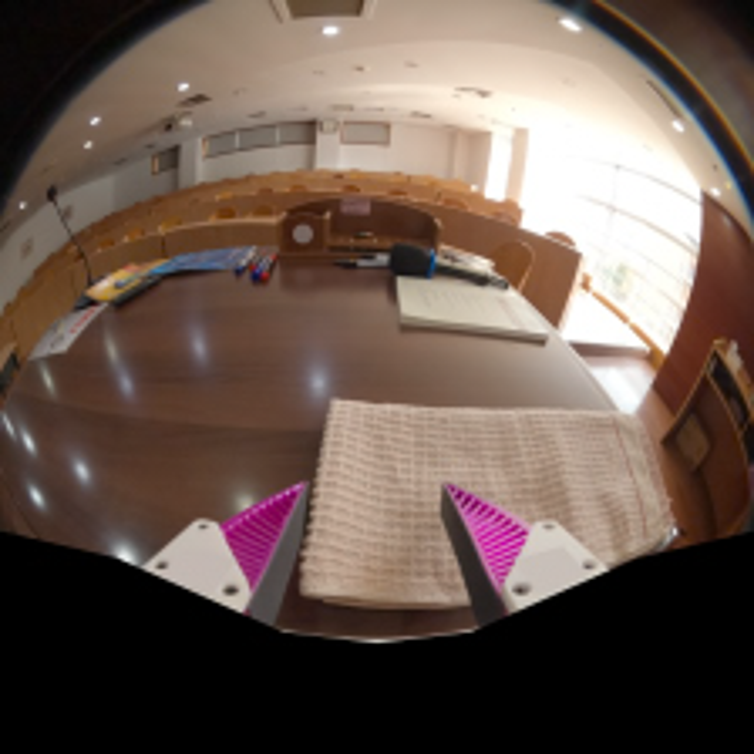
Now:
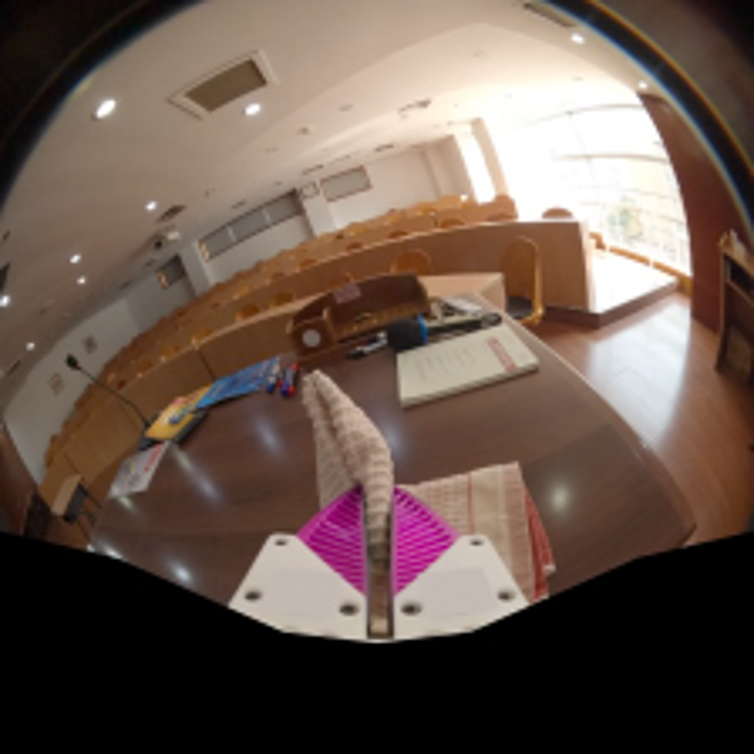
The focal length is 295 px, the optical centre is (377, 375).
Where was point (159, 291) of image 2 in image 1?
[148, 175]
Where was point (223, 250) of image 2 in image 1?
[222, 154]
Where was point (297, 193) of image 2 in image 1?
[316, 124]
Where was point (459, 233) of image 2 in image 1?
[460, 214]
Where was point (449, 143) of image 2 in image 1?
[484, 137]
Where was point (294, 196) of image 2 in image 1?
[312, 126]
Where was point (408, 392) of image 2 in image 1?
[409, 310]
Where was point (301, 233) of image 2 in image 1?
[301, 162]
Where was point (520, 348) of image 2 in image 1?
[529, 317]
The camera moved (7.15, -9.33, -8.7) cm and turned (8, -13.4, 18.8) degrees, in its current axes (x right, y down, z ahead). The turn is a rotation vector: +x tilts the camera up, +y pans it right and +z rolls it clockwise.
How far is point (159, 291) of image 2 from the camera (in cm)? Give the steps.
Match in image 1: (148, 175)
Lens distortion: too large to triangulate
Depth ≈ 613.6 cm
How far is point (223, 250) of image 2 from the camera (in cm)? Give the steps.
Match in image 1: (222, 154)
Lens distortion: too large to triangulate
Depth ≈ 633.9 cm
